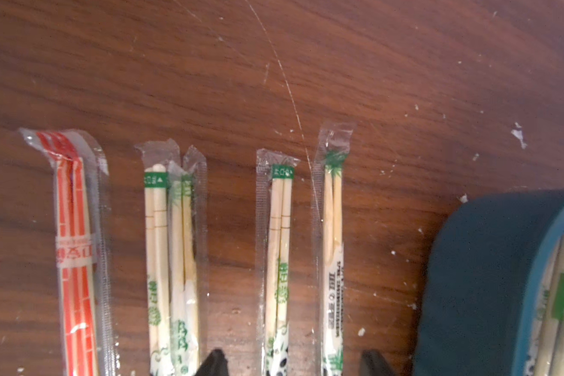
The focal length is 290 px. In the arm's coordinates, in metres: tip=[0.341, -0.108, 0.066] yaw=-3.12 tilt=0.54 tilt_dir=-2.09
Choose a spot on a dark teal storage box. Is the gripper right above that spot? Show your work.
Dark teal storage box: pixel (495, 241)
Spot straight below the gripper: (263, 301)
Offset right in the image: about 0.089 m
Offset up in the image: about 0.031 m
Image right, in the arm's axes = (cos(yaw), sin(yaw)) = (cos(-3.12), sin(-3.12)) = (-1.000, -0.022)
Image up, in the arm's axes = (-sin(yaw), cos(yaw)) = (0.022, -1.000)
Move = offset right * image right + offset up * image up = 0.089 * (-1.000, -0.022) + 0.031 * (0.022, -1.000) = (-0.088, -0.033) m
Goal = tip + move = (0.341, -0.108) + (-0.088, -0.033) = (0.253, -0.141) m
Length of the move = sqrt((-0.088)^2 + (-0.033)^2) = 0.094 m
Lined up (within 0.02 m)? 0.094 >= 0.02, so no
